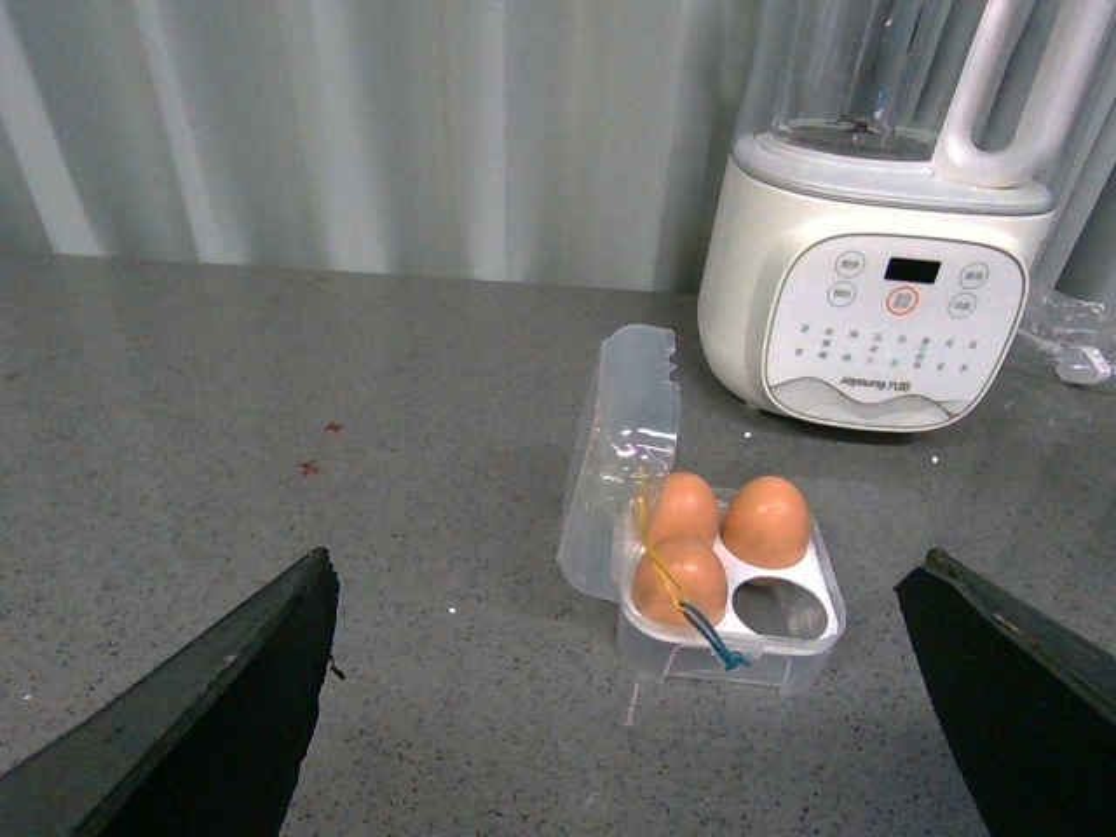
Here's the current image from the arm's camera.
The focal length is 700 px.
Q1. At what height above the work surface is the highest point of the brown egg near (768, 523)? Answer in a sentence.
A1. Measured up from the work surface, the highest point of the brown egg near (768, 523) is at 6.2 centimetres.

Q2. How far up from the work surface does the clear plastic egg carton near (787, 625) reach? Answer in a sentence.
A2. The clear plastic egg carton near (787, 625) rises 14.4 centimetres from the work surface.

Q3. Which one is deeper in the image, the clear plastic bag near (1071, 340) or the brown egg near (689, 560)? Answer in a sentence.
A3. Of the two, the brown egg near (689, 560) and the clear plastic bag near (1071, 340), the farther is the clear plastic bag.

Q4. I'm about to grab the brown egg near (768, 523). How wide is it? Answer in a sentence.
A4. The estimated width of the brown egg near (768, 523) is 3.8 centimetres.

